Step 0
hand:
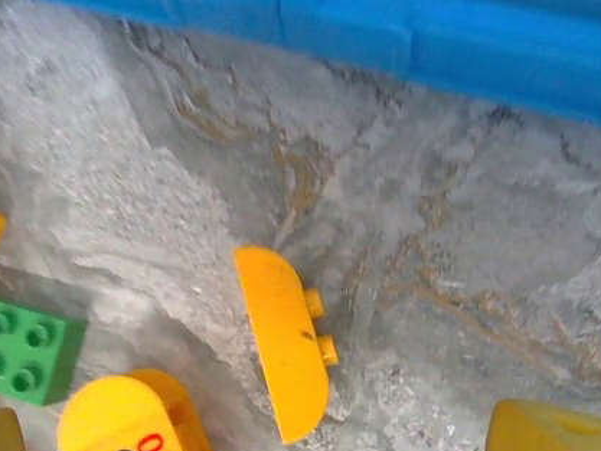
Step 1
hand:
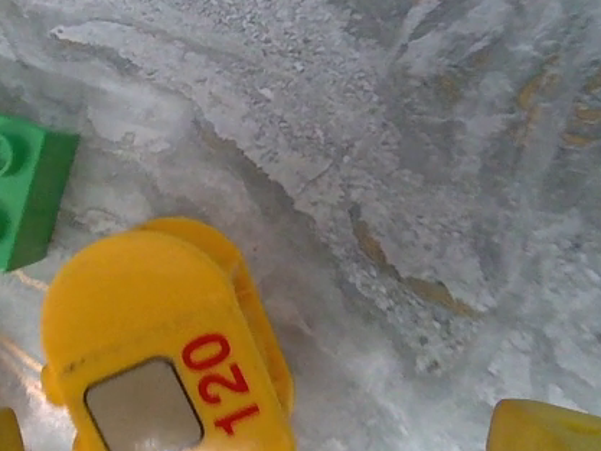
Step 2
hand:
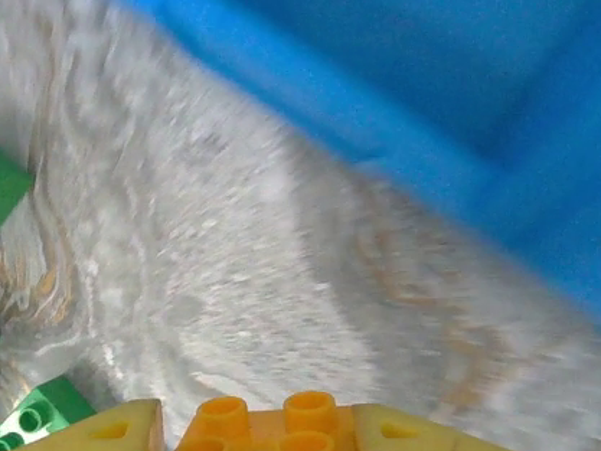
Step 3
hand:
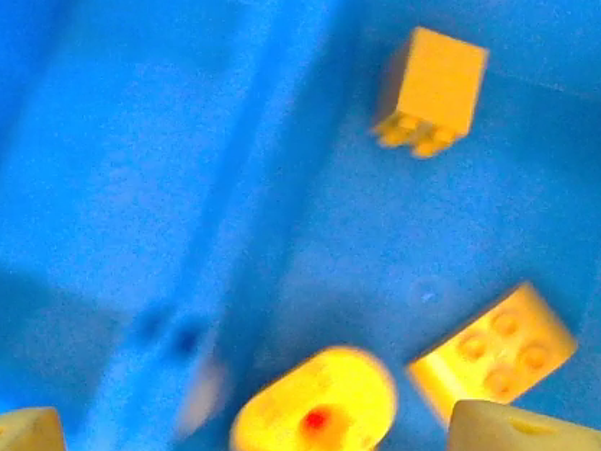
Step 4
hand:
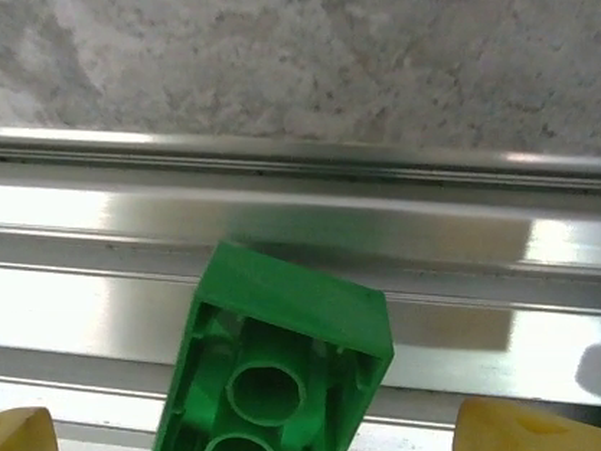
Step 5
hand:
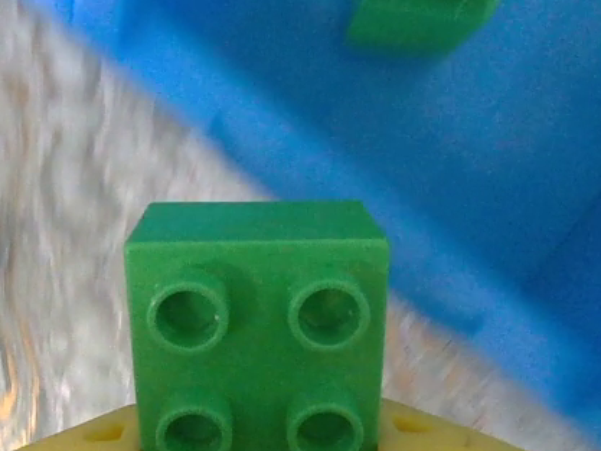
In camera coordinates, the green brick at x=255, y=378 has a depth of 2.7 inches.
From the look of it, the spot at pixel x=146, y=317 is 2.6 inches from the camera.
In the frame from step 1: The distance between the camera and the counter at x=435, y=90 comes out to 5.1 inches.
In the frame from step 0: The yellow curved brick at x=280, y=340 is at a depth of 7.0 inches.
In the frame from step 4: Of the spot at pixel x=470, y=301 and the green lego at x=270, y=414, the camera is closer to the green lego at x=270, y=414.
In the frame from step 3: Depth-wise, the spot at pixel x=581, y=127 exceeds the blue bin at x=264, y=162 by 4.4 inches.
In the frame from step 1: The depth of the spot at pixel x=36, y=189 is 4.5 inches.
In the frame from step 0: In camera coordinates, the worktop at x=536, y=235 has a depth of 8.3 inches.
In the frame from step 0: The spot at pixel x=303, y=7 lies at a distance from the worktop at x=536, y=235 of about 4.6 inches.
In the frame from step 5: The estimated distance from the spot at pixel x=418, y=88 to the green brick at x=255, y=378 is 5.3 inches.
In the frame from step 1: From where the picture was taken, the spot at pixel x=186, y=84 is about 5.0 inches away.
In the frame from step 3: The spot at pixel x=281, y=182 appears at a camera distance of 6.9 inches.
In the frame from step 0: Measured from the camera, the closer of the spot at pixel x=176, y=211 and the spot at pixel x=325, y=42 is the spot at pixel x=325, y=42.
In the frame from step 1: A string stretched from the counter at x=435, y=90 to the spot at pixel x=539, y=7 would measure 1.1 inches.
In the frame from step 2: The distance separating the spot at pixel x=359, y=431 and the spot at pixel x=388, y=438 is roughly 0.2 inches.
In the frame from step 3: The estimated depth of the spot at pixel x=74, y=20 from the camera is 10.9 inches.
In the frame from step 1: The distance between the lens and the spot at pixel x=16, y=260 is 4.5 inches.
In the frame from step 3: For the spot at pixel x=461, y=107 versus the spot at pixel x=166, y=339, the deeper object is the spot at pixel x=461, y=107.
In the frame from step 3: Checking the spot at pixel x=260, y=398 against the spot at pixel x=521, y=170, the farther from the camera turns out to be the spot at pixel x=521, y=170.
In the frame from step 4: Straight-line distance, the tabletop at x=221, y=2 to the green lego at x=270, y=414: 2.6 inches.
